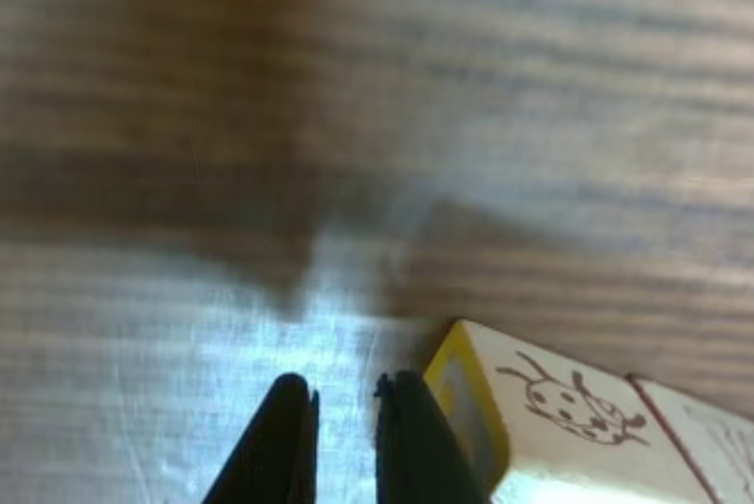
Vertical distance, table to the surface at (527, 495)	3 centimetres
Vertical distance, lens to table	9 centimetres
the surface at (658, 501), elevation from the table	3 centimetres
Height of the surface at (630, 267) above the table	0 centimetres
